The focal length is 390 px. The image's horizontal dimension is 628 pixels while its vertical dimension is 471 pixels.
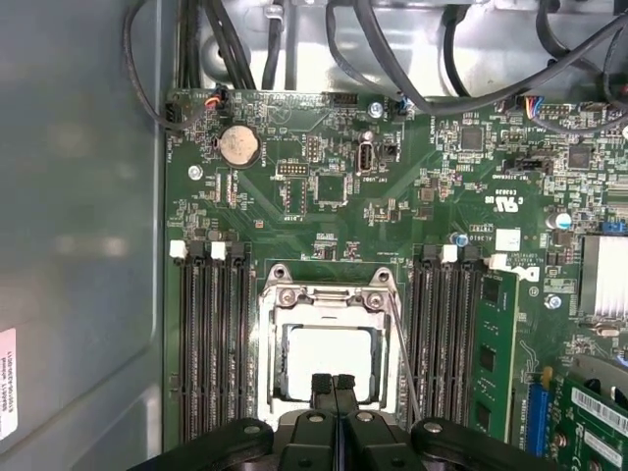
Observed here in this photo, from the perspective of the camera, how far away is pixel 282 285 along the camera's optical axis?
206 mm

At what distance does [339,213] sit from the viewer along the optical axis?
208mm

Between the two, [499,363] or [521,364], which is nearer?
[499,363]

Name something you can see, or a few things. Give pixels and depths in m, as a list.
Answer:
- cpu cover (324, 295): 0.204 m
- green board (392, 211): 0.207 m

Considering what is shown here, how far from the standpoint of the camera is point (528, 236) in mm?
208

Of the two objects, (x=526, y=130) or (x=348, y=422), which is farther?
(x=526, y=130)

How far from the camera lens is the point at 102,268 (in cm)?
15.4

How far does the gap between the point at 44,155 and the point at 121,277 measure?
0.067 m

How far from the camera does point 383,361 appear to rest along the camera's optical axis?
207mm

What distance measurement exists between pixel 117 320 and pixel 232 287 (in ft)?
0.193

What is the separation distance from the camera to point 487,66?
21.6cm

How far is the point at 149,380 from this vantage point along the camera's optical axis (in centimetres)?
20.2

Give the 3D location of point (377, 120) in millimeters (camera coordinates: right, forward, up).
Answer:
(35, 205, 63)

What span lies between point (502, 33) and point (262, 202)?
16.4cm

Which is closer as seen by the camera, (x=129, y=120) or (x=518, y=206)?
(x=129, y=120)

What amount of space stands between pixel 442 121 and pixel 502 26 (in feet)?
0.225

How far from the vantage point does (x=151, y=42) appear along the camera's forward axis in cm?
19.0

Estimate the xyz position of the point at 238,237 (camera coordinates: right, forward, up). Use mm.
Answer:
(-39, 208, 1)
